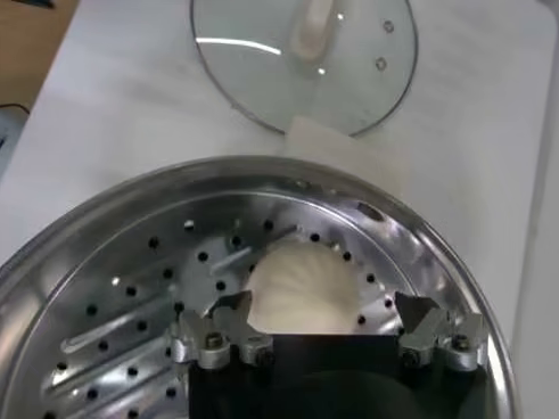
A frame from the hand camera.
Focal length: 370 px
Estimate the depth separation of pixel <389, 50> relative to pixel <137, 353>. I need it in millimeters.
197 mm
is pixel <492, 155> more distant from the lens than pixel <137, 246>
yes
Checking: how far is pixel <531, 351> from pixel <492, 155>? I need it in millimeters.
248 mm
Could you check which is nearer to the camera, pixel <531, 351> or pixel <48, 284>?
pixel <48, 284>
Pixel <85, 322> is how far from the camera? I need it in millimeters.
257 mm
